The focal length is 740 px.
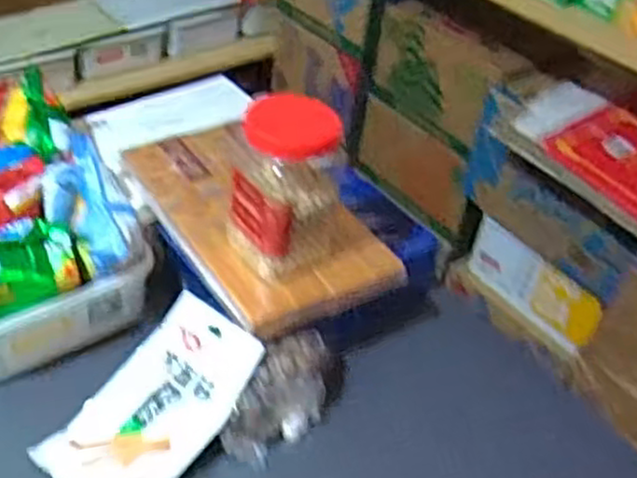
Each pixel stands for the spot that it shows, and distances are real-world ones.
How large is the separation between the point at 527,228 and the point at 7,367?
1.002 metres

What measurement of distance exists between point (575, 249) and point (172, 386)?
0.871 m

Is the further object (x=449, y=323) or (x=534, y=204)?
(x=534, y=204)

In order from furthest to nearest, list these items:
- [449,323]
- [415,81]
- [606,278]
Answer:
[415,81]
[606,278]
[449,323]

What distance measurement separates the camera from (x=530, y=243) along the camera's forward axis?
144.1 cm

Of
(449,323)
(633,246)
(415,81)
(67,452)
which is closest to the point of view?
(67,452)

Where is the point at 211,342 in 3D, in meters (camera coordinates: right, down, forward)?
(-0.111, 0.107, 0.761)

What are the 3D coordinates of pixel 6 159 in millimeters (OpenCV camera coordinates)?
(-353, -90, 811)

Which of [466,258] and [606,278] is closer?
[606,278]

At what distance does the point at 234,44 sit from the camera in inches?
71.06

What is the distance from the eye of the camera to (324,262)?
811 millimetres

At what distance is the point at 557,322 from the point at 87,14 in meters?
1.162

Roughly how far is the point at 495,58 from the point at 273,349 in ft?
2.887

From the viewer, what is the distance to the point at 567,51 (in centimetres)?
132.1

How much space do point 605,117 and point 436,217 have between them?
1.396 ft

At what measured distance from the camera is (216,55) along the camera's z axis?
1785 millimetres

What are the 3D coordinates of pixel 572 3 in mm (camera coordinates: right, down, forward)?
(378, -353, 1146)

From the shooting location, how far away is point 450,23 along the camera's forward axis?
143.8 centimetres

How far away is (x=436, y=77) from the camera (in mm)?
1475

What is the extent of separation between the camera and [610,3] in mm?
1100

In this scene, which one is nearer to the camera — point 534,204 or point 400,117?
point 534,204

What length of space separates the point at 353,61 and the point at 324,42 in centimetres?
9.2

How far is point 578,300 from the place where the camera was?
1.415 metres
